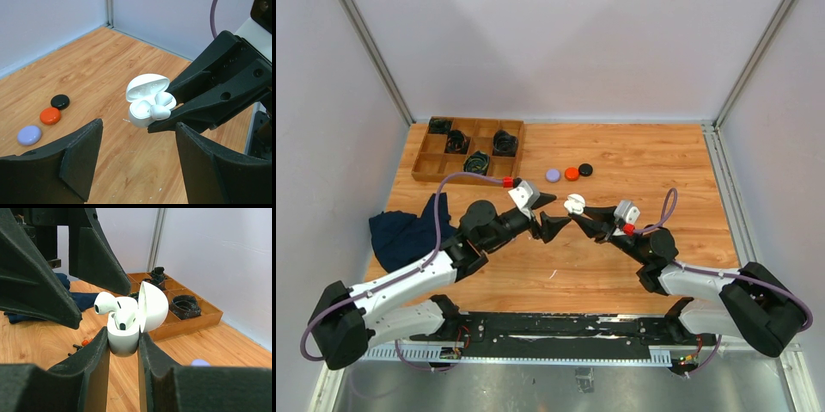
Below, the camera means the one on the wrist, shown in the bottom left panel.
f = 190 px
Less than 8cm from the camera: is that where the small white clamshell charging case near (151, 308) is?
No.

How far away from the viewer does the spot at pixel (244, 233) sit?
About 56.9cm.

Need the closer of the spot at pixel (126, 364) and the spot at pixel (250, 307) to the camera.
The spot at pixel (126, 364).

depth of the spot at pixel (80, 269)
About 19.6cm.

Please report the distance between the lens and the spot at pixel (38, 239).
About 17.1cm.

Depth of the spot at pixel (102, 353) from the viewer?
About 10.1cm.

